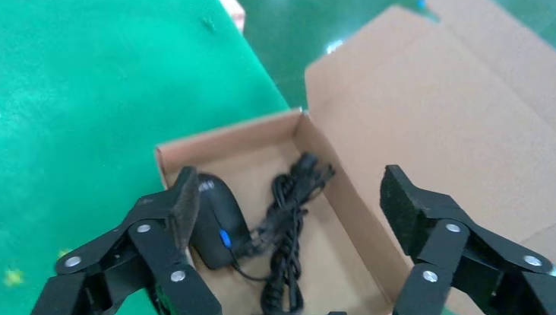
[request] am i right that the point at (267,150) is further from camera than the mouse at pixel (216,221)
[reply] Yes.
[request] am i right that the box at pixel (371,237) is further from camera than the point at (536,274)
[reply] Yes.
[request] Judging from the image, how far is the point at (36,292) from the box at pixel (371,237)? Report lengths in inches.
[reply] About 12.6 in.
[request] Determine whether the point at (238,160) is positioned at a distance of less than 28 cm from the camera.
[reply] No.
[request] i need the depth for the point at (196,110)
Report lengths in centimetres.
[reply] About 44.3 cm.
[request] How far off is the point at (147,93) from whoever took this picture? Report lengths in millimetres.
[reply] About 443 mm.
